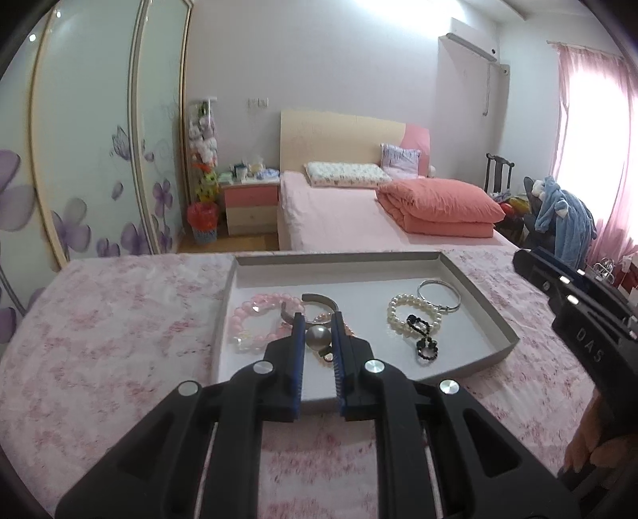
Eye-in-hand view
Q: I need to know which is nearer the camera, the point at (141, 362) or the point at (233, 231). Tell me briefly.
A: It's the point at (141, 362).
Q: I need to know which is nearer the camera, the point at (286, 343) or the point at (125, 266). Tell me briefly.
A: It's the point at (286, 343).
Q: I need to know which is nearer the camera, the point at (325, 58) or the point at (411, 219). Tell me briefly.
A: It's the point at (411, 219).
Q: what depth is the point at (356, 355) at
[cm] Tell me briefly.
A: I'd estimate 8.7 centimeters.
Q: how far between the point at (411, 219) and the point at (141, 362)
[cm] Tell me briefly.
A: 125.1 centimeters
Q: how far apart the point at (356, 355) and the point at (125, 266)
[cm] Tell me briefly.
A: Best guess: 43.2 centimeters.
